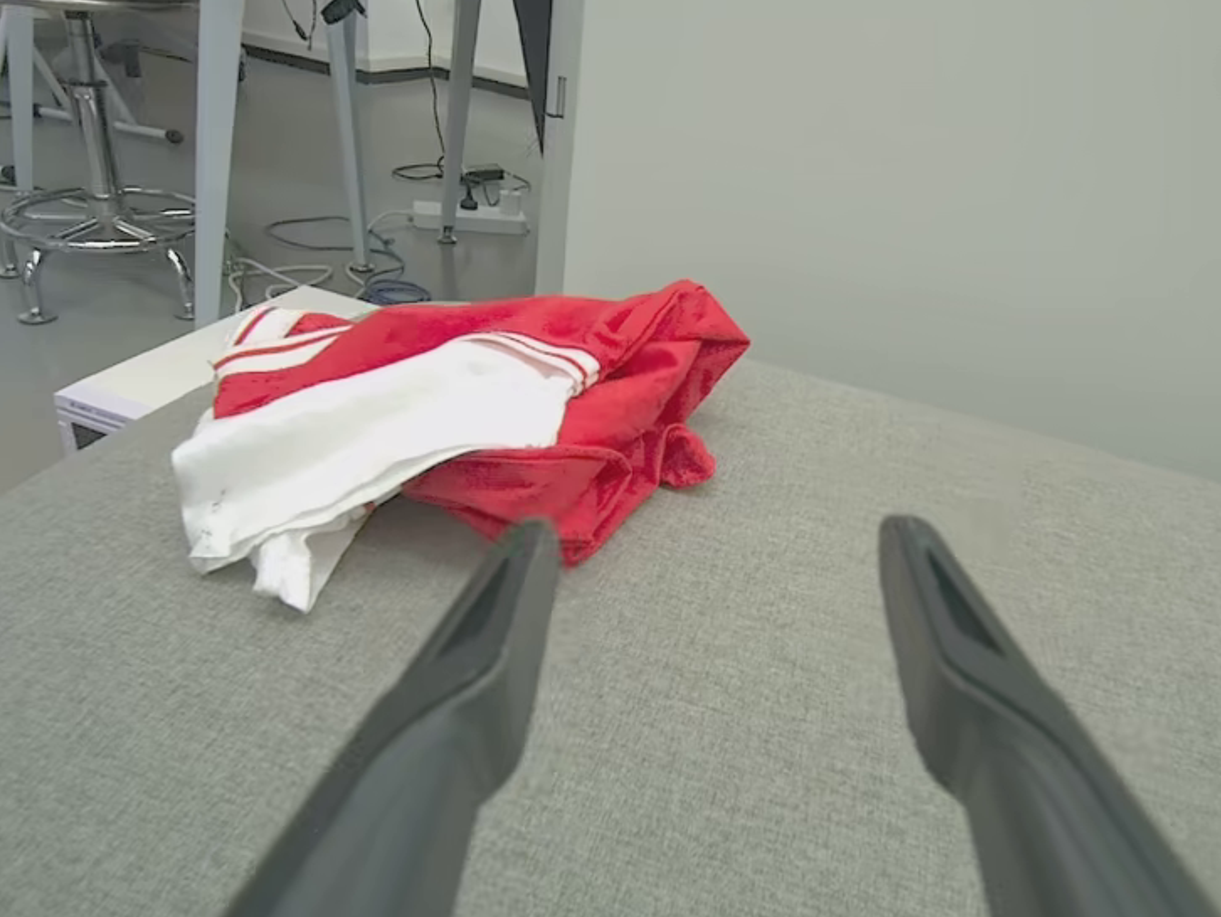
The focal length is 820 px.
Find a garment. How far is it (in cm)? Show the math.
Pixel: (503, 409)
Endpoints: (173, 465), (690, 432)
Apparent span = √((690 − 173)² + (465 − 432)²) = 518 px
Physical span ≈ 18.9 cm
Depth = focal length × physical span / apparent span = 820 × 18.9 / 518 = 29.9 cm
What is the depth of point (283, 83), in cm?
273.7
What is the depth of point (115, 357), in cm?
112.5
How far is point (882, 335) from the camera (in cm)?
72.6
